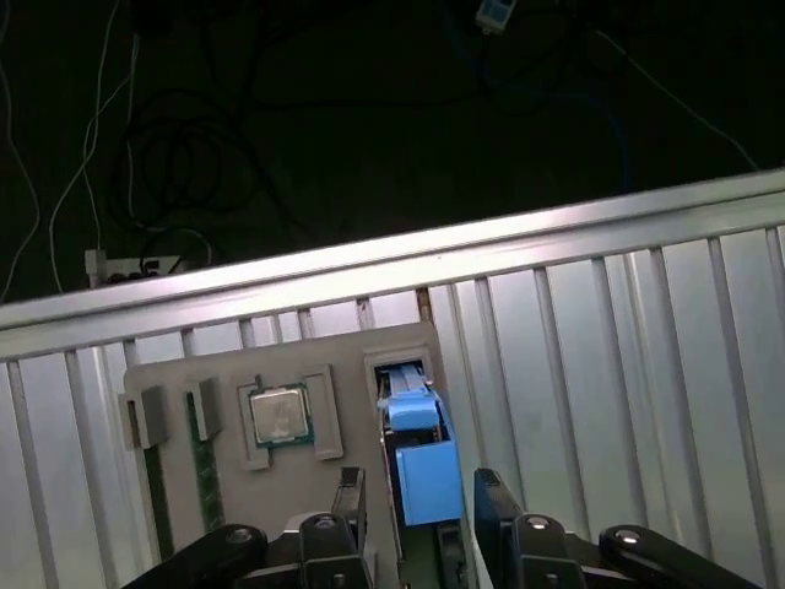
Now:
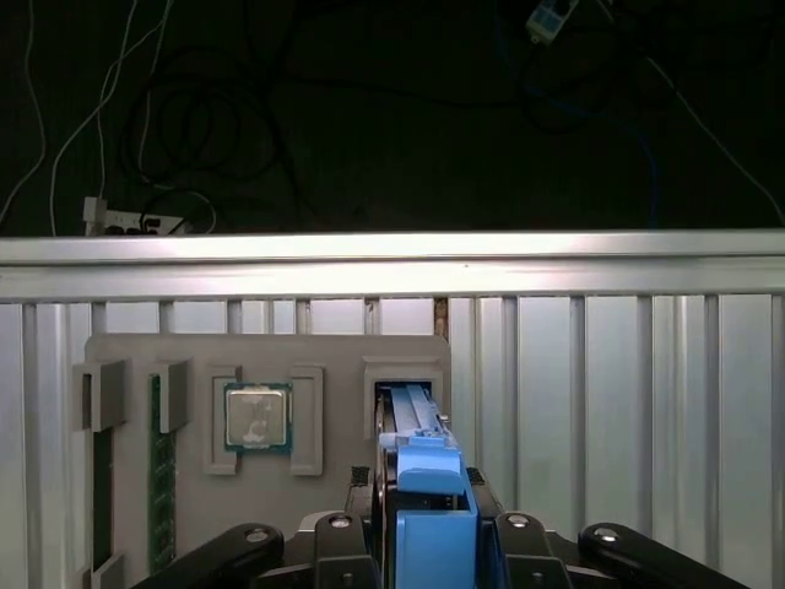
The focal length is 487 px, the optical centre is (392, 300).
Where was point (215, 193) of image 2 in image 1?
[206, 227]
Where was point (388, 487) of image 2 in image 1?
[386, 434]
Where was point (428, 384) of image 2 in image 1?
[419, 362]
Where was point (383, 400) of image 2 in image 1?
[383, 383]
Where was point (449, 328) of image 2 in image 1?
[433, 313]
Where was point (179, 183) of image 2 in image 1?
[171, 223]
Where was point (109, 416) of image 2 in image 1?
[155, 434]
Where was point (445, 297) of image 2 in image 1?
[425, 287]
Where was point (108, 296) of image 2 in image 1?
[136, 333]
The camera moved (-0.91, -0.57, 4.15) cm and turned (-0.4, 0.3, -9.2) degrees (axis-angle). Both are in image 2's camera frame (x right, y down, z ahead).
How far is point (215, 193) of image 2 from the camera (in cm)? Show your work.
In image 1: (206, 227)
Lens distortion: small
With the camera's turn undone = (206, 227) rotated by (0.4, -0.3, 9.2) degrees = (217, 194)
Shift in x = 217 - 215 = 2 px, too small to triangulate
Estimated depth ≈ 110.2 cm
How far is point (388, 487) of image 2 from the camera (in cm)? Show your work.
In image 1: (386, 434)
Lens distortion: small
With the camera's turn undone = (386, 434) rotated by (0.4, -0.3, 9.2) degrees = (362, 428)
Shift in y = 428 - 487 = -59 px
Pixels from centre = 428 - 300 = 128 px
Depth = (focal length * move down - pixels from centre * move ahead) / shift = (487 * (-0.57) - 128 * 4.15) / (-59) = (-277.59 - 531.2) / (-59) = -808.79 / (-59) = 13.7 cm
